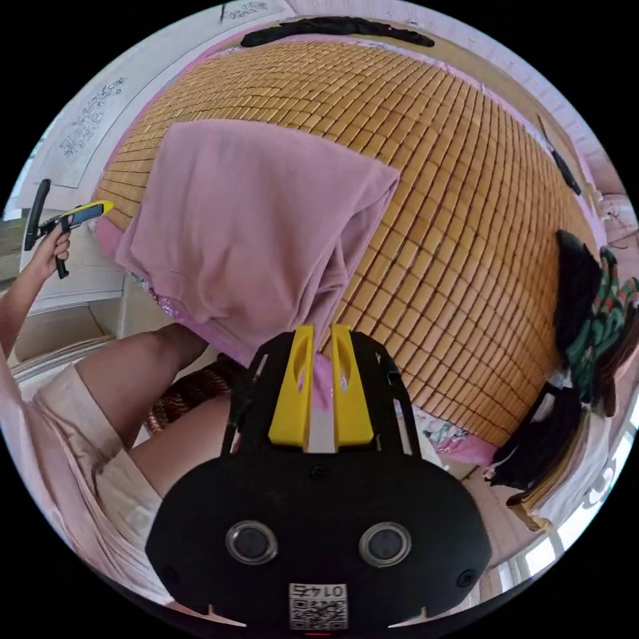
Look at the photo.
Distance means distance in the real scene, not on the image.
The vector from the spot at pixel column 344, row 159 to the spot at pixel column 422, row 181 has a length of 119 millimetres.
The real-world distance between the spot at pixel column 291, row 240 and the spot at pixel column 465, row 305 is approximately 272 millimetres.
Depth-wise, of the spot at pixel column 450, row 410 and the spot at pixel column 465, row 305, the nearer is the spot at pixel column 465, row 305.
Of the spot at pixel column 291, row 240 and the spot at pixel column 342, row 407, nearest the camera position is the spot at pixel column 342, row 407.
